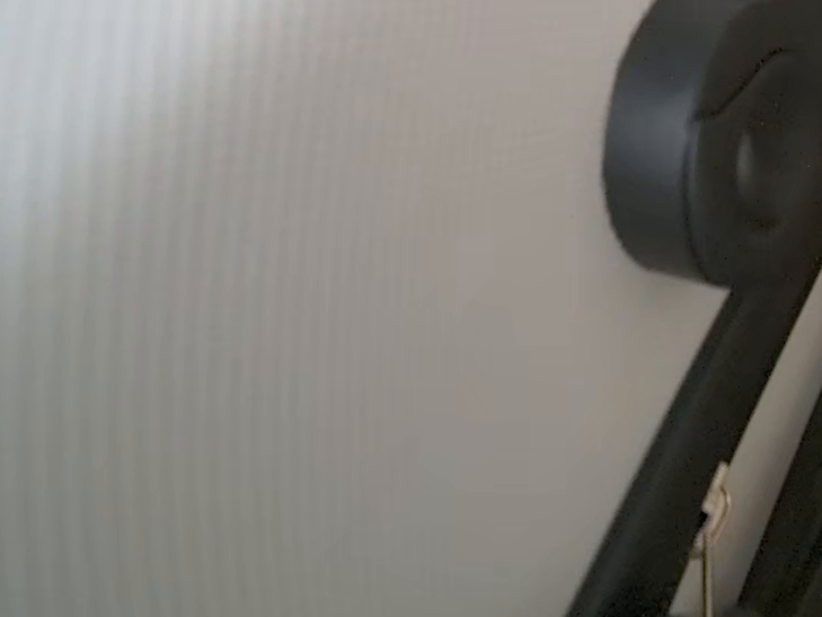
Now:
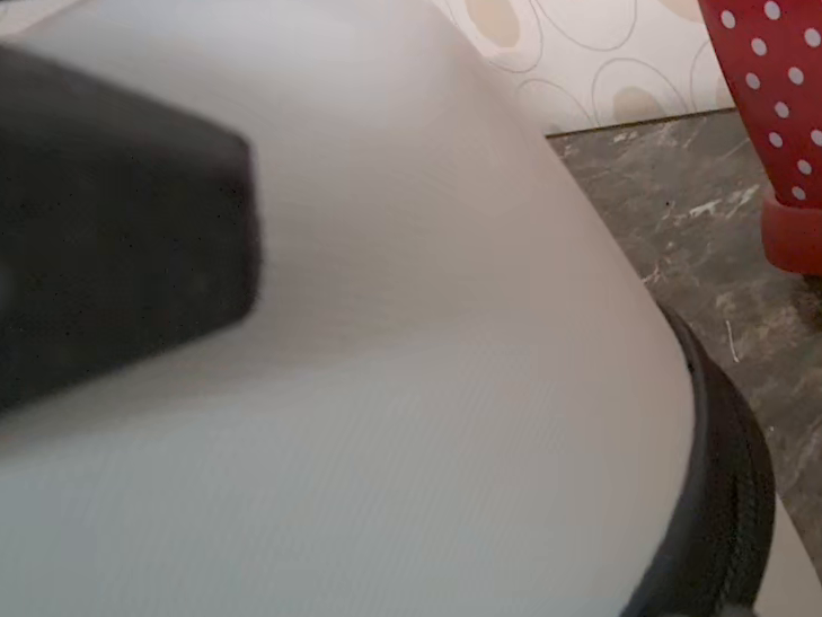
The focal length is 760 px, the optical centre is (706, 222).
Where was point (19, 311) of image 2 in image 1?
moved
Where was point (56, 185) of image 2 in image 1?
moved
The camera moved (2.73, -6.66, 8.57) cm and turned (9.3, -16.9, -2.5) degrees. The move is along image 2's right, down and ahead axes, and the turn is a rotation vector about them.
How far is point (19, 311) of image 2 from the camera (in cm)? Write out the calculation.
Match in image 1: it moved, so can't triangulate
Estimated depth ≈ 5.3 cm
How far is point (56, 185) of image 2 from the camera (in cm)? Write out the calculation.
Match in image 1: it moved, so can't triangulate
Estimated depth ≈ 5.0 cm
